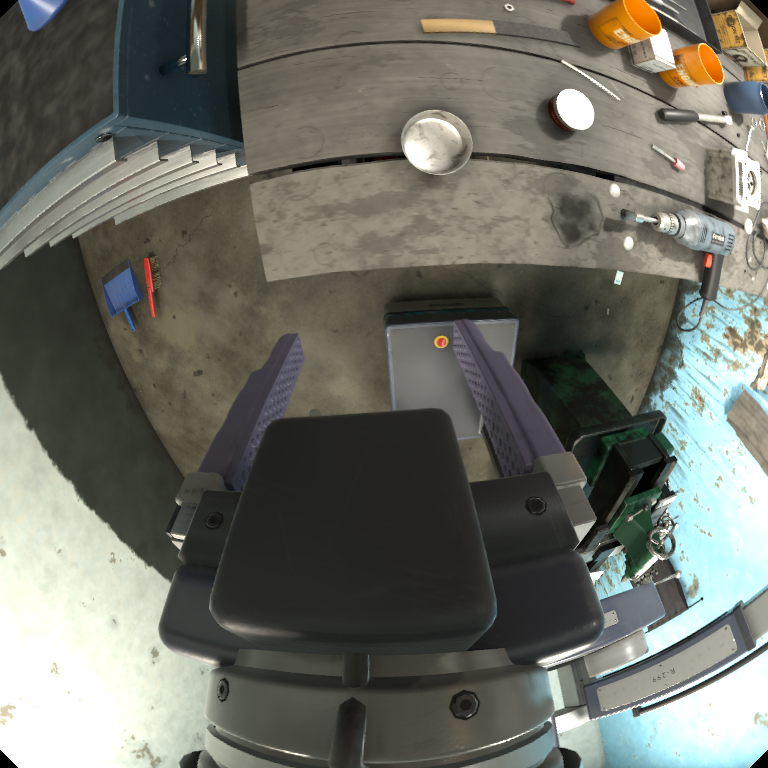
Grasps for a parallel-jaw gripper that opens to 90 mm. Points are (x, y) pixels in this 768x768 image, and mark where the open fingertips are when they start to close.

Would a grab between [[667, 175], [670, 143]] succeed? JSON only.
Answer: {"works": true}

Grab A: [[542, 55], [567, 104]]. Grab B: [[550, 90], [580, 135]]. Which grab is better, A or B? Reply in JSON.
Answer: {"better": "B", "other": "finger_hits_object"}

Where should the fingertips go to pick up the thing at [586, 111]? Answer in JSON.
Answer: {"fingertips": [[553, 86], [579, 137]]}

